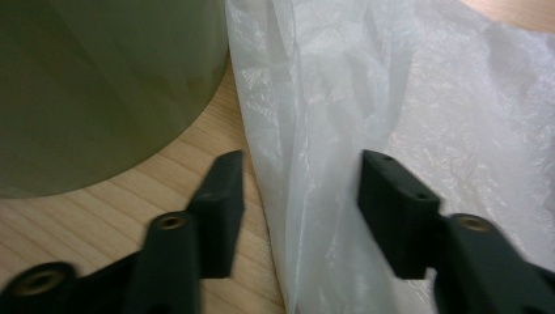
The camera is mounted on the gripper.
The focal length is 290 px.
is the camera less than 0.2 metres away from the bag at x=340, y=131
True or false? true
How distant is the bag at x=340, y=131 from the spot at x=381, y=215? Roughly is fine. 0.04 metres
Length of the straight line joining the spot at x=76, y=190 and the spot at x=321, y=50? Roughly is fine. 0.13 metres
Checking: how far is the spot at x=76, y=190 from my camera right now? Roughly is fine. 0.12 metres
The spot at x=381, y=215 or the spot at x=321, y=50: which one is farther away from the camera? the spot at x=321, y=50
Report the depth value at the spot at x=262, y=183. Roughly is fine. 0.10 metres
